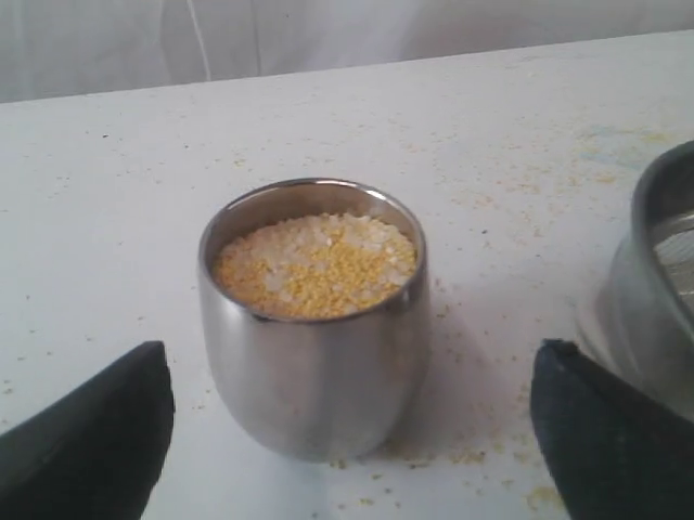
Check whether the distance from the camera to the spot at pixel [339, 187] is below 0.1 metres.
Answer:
No.
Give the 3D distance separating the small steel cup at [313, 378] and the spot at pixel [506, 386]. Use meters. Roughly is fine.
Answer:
Taking depth into account, the small steel cup at [313, 378] and the spot at pixel [506, 386] are 0.10 metres apart.
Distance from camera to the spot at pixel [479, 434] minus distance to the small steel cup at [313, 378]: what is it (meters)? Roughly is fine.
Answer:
Behind the small steel cup at [313, 378], at a greater camera distance, sits the spot at pixel [479, 434], by 0.05 metres.
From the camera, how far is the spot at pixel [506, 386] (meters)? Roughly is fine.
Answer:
The camera is separated from the spot at pixel [506, 386] by 0.21 metres.
